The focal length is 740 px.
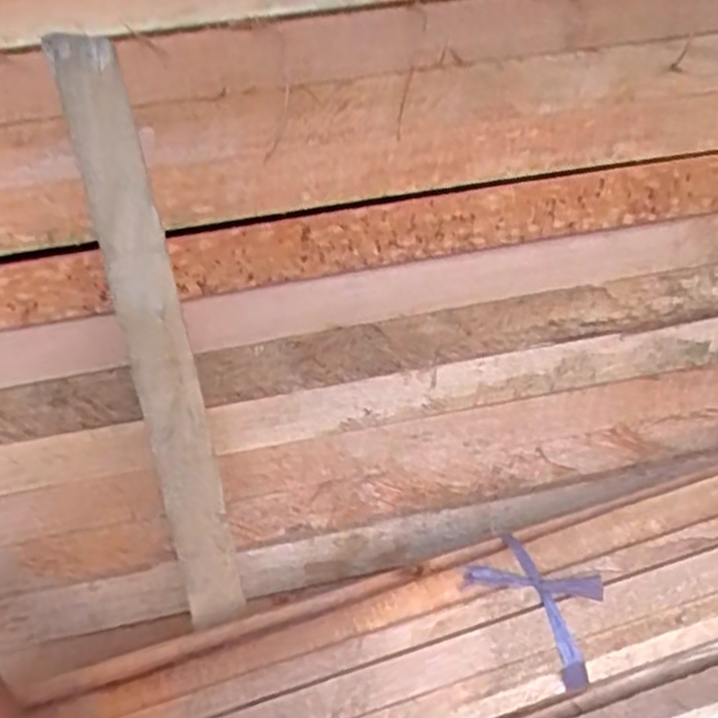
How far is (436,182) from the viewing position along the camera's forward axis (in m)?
0.695

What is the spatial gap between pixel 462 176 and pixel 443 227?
5.0cm

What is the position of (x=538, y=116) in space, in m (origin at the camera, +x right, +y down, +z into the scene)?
(0.171, -0.232, 0.710)

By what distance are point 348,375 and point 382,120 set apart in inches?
9.68

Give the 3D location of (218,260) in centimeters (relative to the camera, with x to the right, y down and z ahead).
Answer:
(-13.1, -9.2, 68.7)

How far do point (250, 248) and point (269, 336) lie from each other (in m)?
0.086

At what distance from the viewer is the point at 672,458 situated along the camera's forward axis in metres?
0.799

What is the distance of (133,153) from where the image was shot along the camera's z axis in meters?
0.534

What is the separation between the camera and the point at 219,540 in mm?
638

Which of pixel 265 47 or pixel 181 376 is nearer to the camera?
pixel 181 376

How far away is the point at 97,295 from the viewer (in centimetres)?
67.6

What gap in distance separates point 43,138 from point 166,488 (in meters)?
0.331

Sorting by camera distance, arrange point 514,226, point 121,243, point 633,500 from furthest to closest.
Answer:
point 514,226 > point 633,500 > point 121,243

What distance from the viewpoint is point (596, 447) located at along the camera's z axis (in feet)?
2.567

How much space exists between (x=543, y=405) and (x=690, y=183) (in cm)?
25.6

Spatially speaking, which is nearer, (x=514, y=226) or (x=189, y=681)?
(x=189, y=681)

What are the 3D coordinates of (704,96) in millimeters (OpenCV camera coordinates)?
(319, -242, 686)

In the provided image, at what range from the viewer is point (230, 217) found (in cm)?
68.7

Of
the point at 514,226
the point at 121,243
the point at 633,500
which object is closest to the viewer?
the point at 121,243

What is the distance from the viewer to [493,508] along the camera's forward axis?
30.26 inches

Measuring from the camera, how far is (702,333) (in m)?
0.755

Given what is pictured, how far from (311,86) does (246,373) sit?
0.272m
